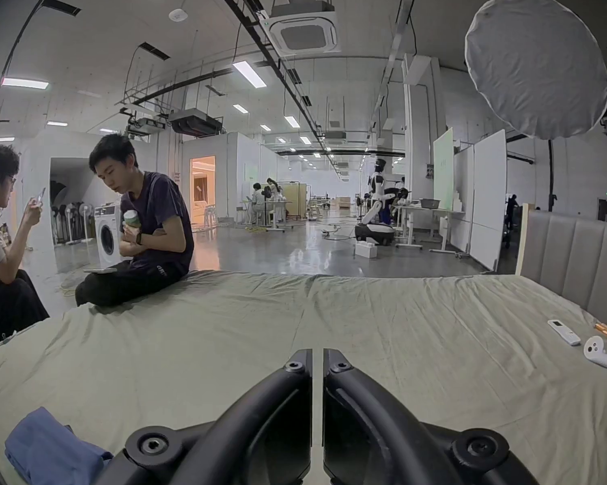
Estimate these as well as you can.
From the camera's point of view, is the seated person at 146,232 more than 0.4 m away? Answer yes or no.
yes
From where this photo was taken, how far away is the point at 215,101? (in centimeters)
It's about 620.9 cm away.
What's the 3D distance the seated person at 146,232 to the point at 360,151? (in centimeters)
Just about 715.4 cm.
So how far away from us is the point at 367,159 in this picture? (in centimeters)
The camera is 686.5 cm from the point at 367,159.
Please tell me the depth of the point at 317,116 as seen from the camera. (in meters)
About 7.388 m from the camera.
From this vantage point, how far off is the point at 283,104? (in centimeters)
It's roughly 664.8 cm from the lens.
